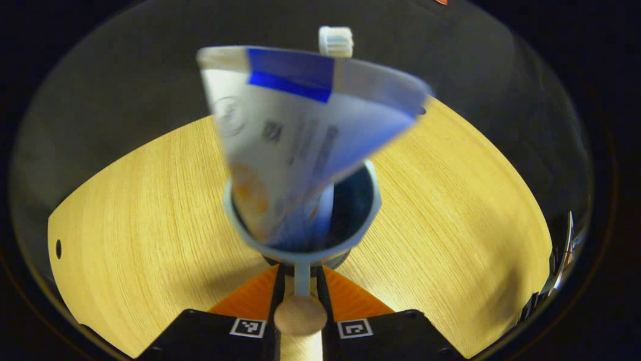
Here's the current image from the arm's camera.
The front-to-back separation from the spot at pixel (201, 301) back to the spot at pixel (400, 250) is 78 millimetres.
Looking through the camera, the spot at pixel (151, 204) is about 230 millimetres away.
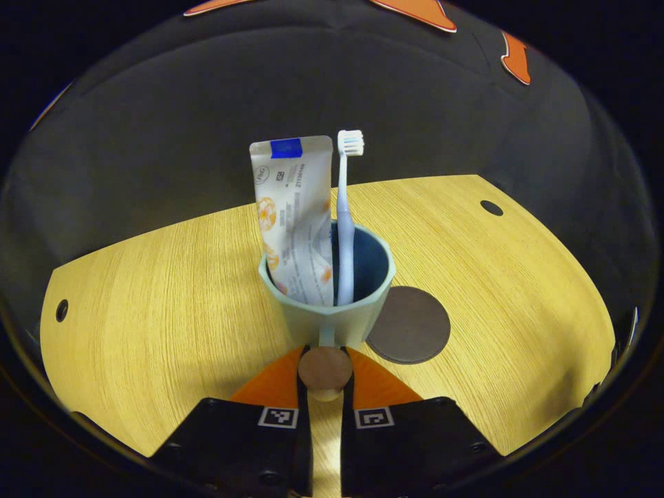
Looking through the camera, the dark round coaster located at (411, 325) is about 248 millimetres away.
